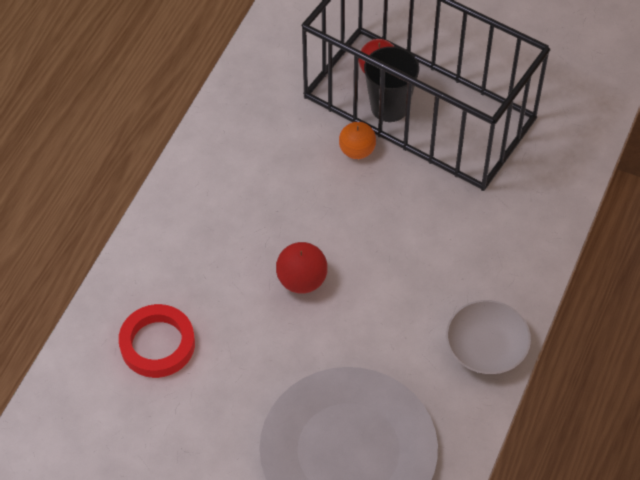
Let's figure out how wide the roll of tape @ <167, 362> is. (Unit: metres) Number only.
0.11
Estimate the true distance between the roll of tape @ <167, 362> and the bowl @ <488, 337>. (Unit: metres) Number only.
0.48
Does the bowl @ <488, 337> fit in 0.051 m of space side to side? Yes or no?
no
